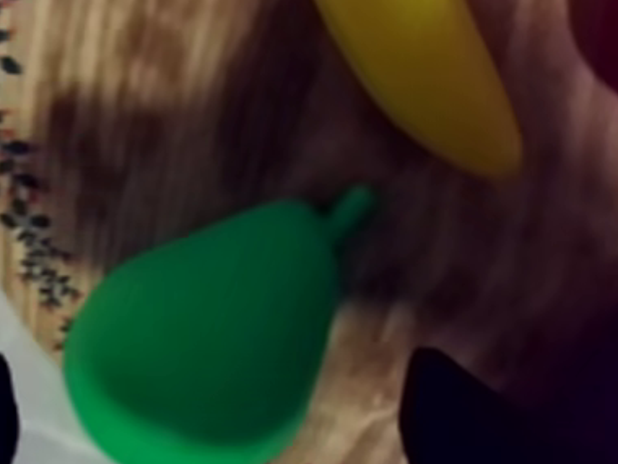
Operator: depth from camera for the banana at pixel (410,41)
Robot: 11.9 cm
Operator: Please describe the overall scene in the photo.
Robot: A smooth green toy-like pear and a yellow banana lie on a brown, wood-grained surface with a leafy pattern along its left edge. Part of a dark red object shows at the top right, and dark gripper fingers reach in from the bottom. The picture is dim and a little blurry.
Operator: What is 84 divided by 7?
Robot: 12
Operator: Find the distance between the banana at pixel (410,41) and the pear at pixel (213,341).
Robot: 7.6 cm
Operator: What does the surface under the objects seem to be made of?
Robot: Wood, or something wood-patterned
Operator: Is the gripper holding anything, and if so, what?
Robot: It doesn't appear to be holding anything
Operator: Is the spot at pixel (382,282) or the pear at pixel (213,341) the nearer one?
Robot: The pear at pixel (213,341)
